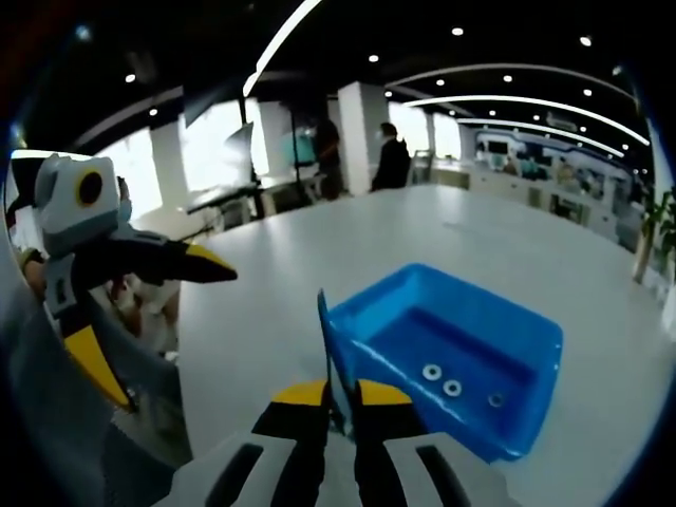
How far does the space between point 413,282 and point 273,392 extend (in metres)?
0.170

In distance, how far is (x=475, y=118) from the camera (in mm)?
3839

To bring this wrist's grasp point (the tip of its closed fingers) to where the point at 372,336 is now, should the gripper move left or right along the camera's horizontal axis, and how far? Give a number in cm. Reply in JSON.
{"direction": "right", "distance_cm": 2.6}

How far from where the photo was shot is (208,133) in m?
2.771

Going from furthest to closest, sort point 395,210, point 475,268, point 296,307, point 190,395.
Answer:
point 395,210
point 475,268
point 296,307
point 190,395

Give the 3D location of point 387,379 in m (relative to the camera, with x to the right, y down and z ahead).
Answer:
(0.030, 0.069, 0.130)

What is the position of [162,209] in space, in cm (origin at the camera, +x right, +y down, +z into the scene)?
(-306.4, -106.3, 285.9)

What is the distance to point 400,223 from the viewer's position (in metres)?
0.516

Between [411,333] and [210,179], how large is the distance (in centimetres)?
401.8

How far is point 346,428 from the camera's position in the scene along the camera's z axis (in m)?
0.130

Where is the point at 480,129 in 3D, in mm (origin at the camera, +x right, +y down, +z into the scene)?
(3472, -3527, 3927)

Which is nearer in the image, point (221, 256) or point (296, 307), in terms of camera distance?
point (296, 307)

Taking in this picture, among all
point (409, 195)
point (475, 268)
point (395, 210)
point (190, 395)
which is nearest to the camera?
point (190, 395)

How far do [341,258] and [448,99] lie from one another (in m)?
5.169

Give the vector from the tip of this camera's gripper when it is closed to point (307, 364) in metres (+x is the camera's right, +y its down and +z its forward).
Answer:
(-0.033, 0.023, 0.064)

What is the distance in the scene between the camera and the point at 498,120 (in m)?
3.402

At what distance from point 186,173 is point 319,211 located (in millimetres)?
3630

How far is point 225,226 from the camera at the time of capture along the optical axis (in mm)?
2014

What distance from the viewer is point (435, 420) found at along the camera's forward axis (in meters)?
0.104

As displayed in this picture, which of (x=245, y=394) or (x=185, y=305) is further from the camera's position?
(x=185, y=305)

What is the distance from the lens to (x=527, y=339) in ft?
0.438

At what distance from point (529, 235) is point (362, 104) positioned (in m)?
3.672

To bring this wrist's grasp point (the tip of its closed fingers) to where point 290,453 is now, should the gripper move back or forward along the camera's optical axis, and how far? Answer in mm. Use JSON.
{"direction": "back", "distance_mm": 80}

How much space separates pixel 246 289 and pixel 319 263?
125mm

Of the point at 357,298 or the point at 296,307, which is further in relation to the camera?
the point at 296,307

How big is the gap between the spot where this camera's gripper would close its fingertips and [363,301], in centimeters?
7.2

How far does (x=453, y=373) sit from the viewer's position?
157mm
